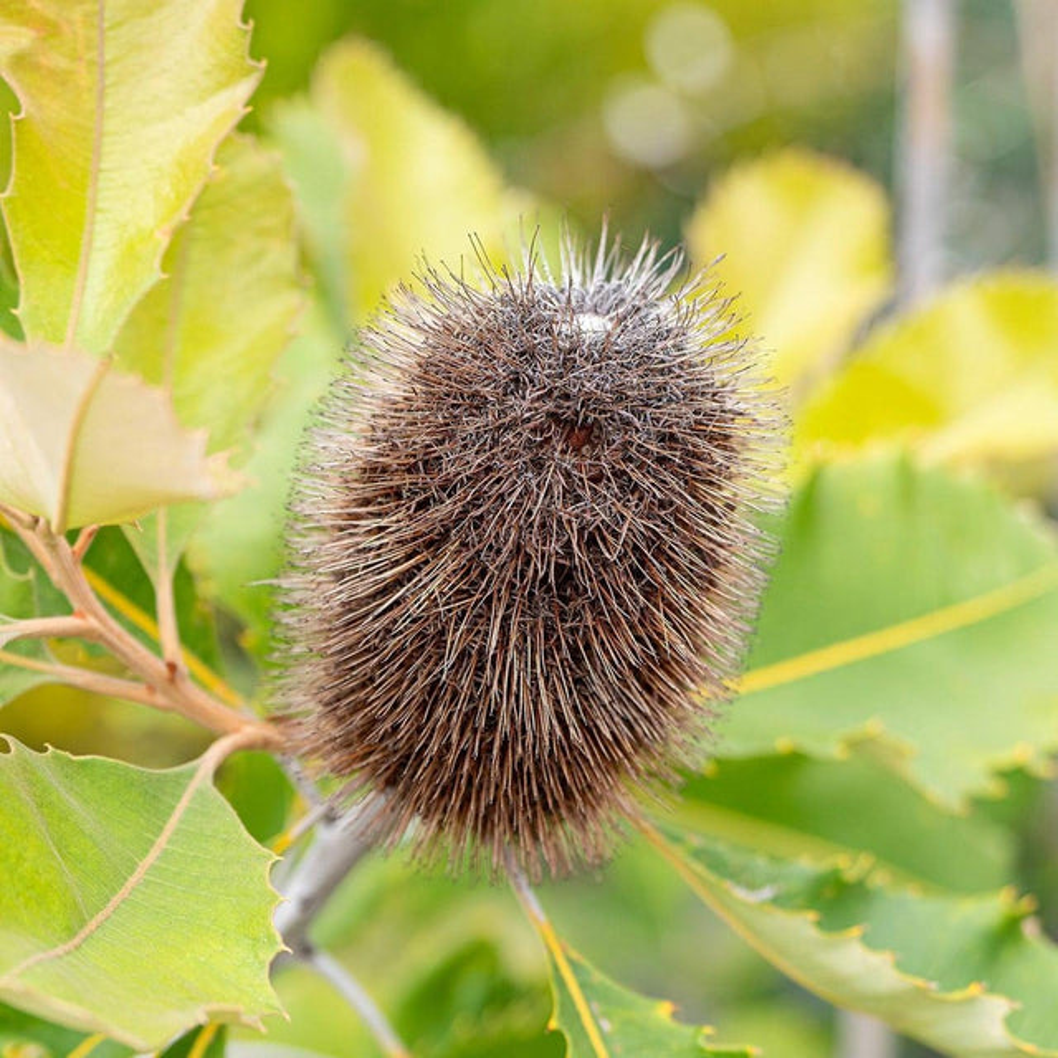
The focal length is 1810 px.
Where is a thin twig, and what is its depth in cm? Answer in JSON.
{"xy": [167, 604], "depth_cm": 30.1}
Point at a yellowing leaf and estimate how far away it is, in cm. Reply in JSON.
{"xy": [223, 298], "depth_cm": 31.3}
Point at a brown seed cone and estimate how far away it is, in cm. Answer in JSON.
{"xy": [531, 551], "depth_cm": 27.6}
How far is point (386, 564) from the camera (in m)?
0.287
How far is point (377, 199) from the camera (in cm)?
43.6
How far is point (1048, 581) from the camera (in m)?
0.380
